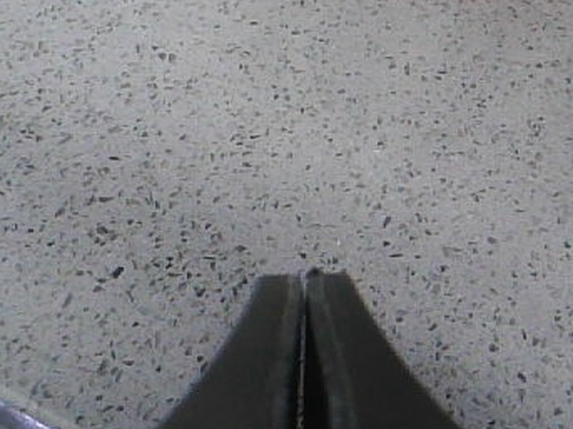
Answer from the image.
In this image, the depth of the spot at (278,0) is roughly 294 mm.
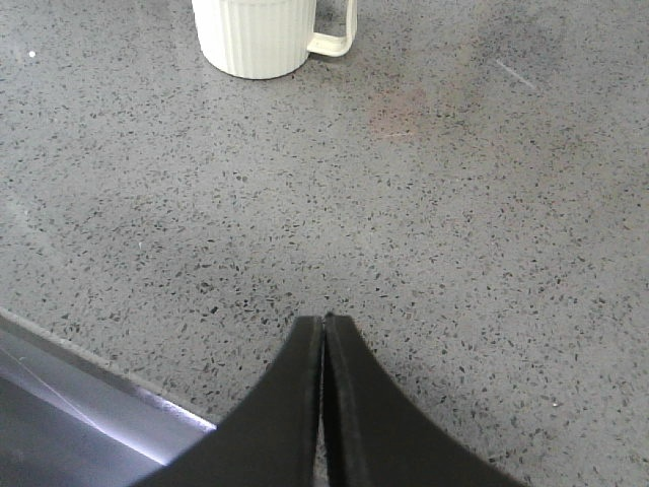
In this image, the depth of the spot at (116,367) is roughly 215 mm.
